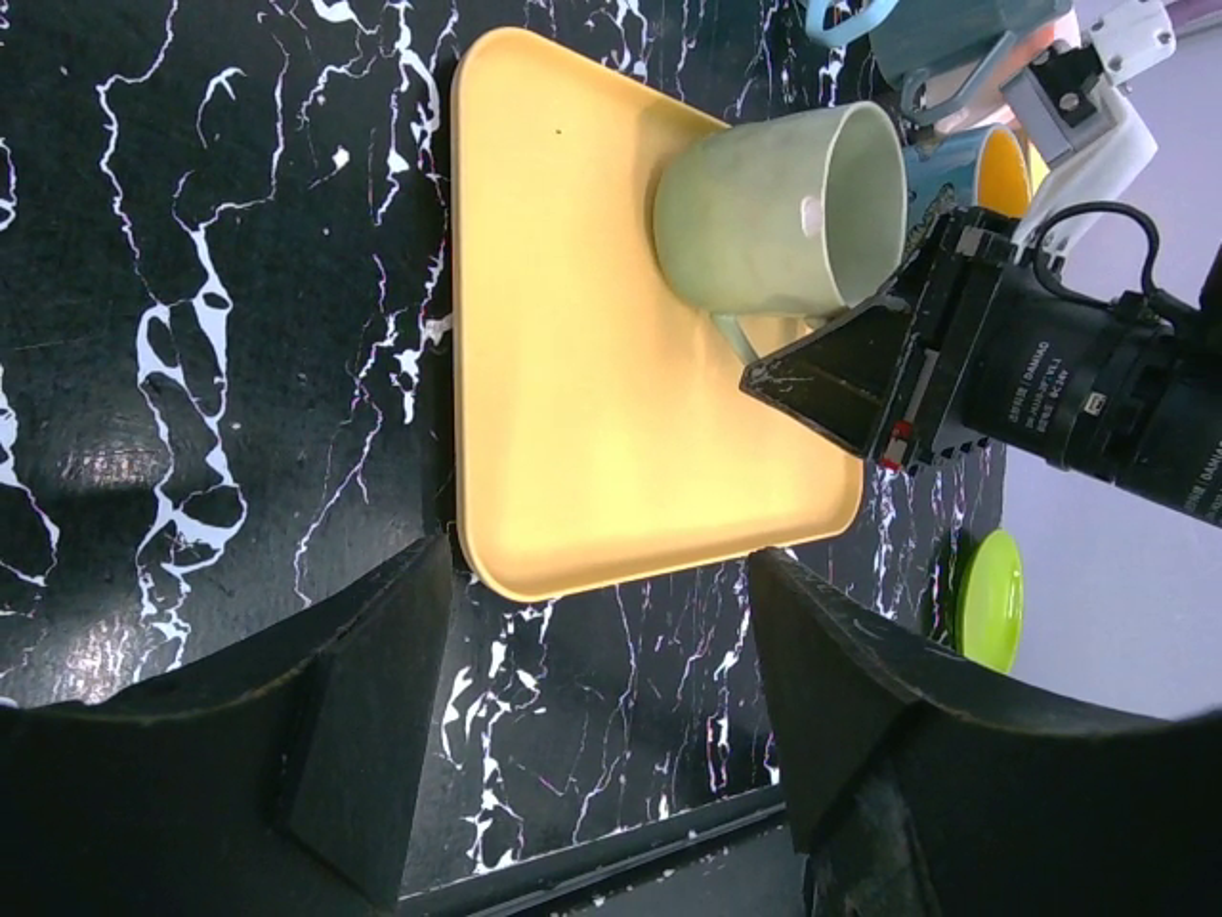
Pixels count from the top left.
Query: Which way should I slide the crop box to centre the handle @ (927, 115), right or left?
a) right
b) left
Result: a
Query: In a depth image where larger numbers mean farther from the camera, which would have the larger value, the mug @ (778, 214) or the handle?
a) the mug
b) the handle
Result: b
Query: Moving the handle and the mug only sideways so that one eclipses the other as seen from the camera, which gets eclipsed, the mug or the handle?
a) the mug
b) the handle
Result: b
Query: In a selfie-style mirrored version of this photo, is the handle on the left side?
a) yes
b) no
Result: a
